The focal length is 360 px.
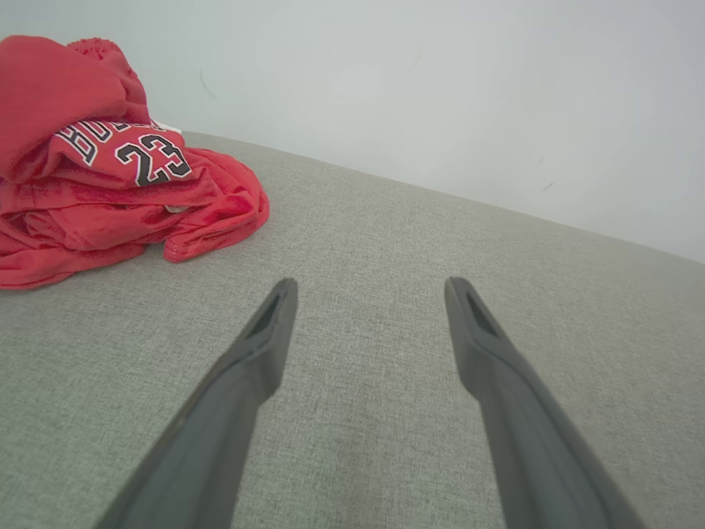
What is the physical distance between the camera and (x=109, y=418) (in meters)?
0.171

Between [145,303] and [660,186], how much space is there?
28.62 inches

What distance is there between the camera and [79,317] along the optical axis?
20.8cm

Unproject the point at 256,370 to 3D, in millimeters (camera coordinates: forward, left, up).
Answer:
(78, 20, -23)

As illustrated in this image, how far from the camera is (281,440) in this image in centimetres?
17.4

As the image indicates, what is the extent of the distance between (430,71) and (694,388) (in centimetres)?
49.1

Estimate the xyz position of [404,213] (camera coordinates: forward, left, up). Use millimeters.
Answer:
(365, -55, 51)

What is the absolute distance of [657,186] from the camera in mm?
559

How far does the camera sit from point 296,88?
1.887 feet

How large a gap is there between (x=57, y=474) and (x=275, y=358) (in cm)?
14.6

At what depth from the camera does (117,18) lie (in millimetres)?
562

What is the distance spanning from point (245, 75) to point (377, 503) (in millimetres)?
607

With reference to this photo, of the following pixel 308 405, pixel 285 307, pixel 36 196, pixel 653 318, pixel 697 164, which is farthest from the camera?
pixel 697 164

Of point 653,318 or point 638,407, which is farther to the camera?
point 653,318

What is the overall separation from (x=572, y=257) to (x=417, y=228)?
16.4cm

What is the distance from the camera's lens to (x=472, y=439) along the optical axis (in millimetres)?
186

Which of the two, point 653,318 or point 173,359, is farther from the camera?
point 653,318

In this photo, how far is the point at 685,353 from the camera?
26.6 centimetres

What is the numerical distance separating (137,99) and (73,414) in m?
0.201

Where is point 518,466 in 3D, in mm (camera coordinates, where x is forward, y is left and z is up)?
(61, -30, -36)

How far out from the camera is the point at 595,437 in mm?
197

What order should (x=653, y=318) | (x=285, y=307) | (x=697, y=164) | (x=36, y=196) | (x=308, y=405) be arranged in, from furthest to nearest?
(x=697, y=164), (x=653, y=318), (x=36, y=196), (x=308, y=405), (x=285, y=307)

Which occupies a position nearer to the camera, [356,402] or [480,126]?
[356,402]
